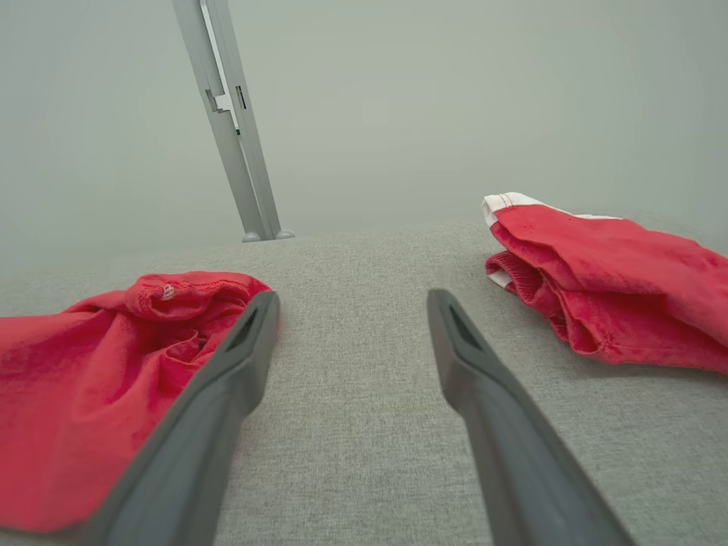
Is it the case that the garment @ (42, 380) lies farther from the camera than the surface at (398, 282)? Nope
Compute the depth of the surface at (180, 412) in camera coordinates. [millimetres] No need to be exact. 66 mm
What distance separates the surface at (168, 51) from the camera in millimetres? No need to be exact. 561 mm
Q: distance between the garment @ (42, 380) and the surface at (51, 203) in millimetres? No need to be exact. 699 mm
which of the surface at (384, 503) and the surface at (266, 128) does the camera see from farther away The surface at (266, 128)
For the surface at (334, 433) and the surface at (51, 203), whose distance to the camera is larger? The surface at (51, 203)
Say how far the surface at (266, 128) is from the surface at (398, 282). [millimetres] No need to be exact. 443 mm
